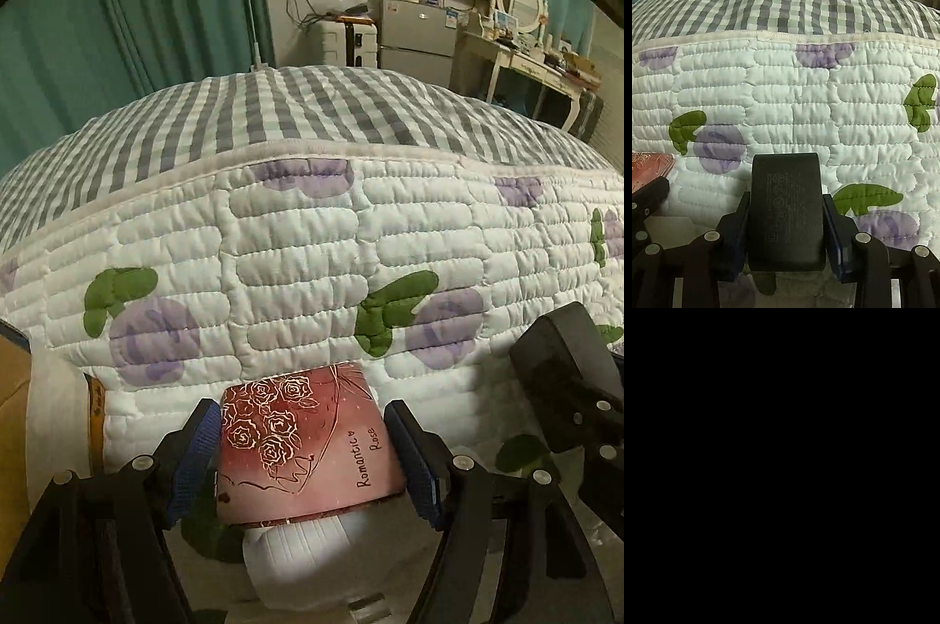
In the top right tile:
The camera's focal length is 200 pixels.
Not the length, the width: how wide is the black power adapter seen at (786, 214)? Approx. 3.7 cm
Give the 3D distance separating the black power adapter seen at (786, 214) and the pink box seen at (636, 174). Approx. 13.5 cm
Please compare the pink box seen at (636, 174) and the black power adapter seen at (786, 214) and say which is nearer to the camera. The black power adapter
